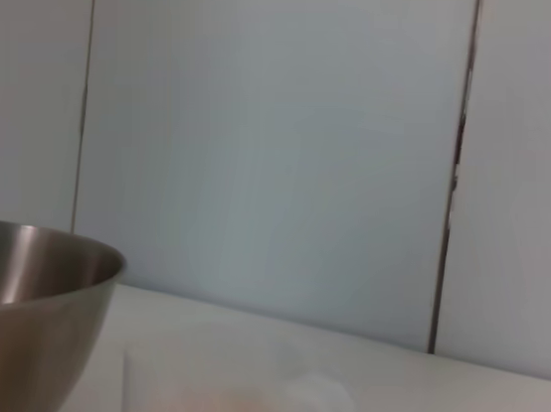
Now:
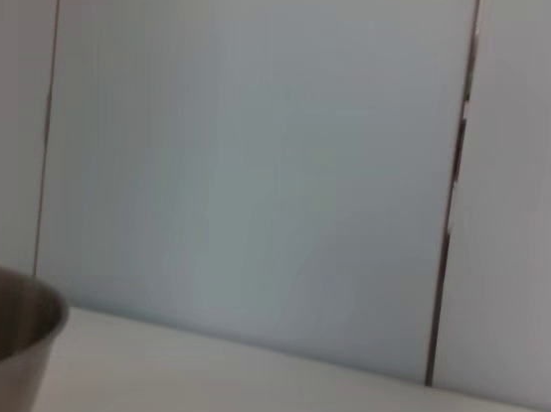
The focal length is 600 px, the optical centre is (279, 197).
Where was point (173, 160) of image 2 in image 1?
[199, 152]
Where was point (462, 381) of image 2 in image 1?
[461, 352]
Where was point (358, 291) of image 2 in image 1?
[367, 271]
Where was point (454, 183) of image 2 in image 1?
[454, 173]
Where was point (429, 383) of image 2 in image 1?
[431, 352]
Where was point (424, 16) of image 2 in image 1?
[428, 22]
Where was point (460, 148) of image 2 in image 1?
[461, 141]
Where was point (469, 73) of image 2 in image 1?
[469, 74]
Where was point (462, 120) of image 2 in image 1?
[462, 116]
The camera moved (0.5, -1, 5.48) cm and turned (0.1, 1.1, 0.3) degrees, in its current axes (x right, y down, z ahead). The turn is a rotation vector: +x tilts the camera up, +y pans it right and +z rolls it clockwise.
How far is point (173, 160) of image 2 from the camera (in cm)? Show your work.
In image 1: (199, 152)
Lens distortion: small
Without the rotation = (199, 152) rotated by (-0.1, -1.1, -0.3) degrees = (187, 153)
Disparity in x = 187 - 173 = 14 px
Pixels from centre = 187 - 279 = -92 px
Depth = (focal length × move right - pixels from centre × move ahead) / disparity = (600 × 0.5 - (-92) × 5.48) / 14 = (300 - (-504.16)) / 14 = 804.16 / 14 = 57.4 cm
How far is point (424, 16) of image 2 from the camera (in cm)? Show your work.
In image 1: (428, 22)
Lens distortion: small
Without the rotation = (428, 22) rotated by (-0.1, -1.1, -0.3) degrees = (415, 23)
Disparity in x = 415 - 424 = -9 px, too small to triangulate
Depth by eye ≈ 48.1 cm
